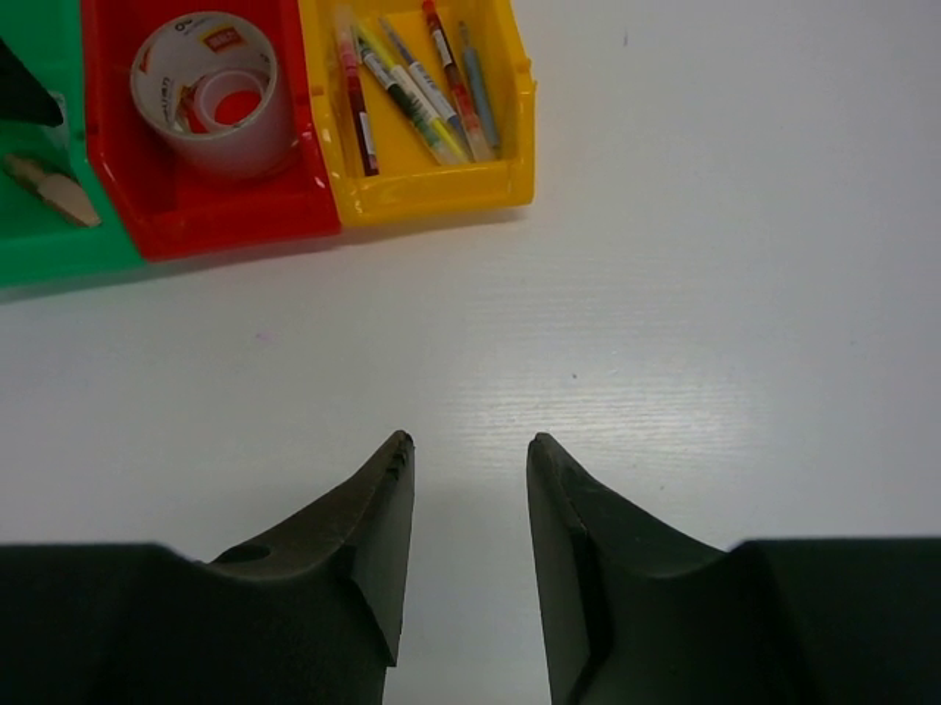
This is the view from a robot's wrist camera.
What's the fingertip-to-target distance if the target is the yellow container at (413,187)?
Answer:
~22.4 cm
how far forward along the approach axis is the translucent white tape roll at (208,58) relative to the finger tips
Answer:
~29.5 cm
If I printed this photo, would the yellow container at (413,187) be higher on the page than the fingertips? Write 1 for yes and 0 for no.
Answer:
1
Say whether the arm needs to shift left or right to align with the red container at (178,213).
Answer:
left
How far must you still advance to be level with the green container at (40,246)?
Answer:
~18.5 cm
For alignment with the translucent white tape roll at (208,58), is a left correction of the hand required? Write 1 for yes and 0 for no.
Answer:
1
